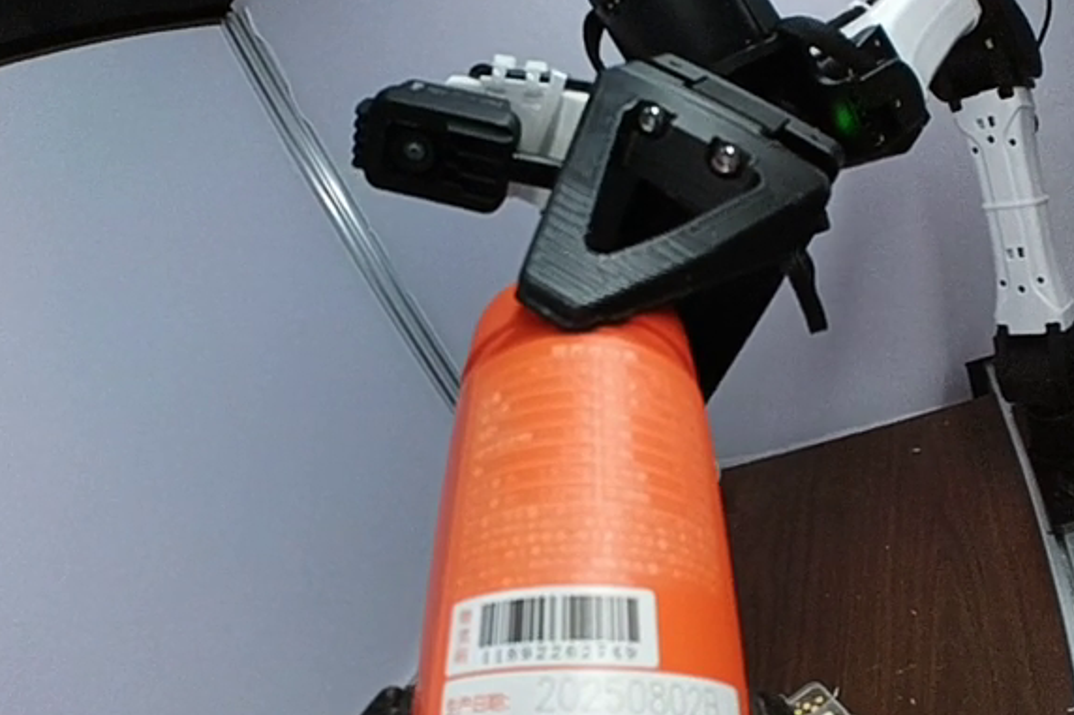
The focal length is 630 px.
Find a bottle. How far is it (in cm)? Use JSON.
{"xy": [584, 699], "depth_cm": 6.9}
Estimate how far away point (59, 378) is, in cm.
51.8
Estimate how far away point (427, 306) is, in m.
0.949
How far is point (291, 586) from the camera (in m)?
0.678
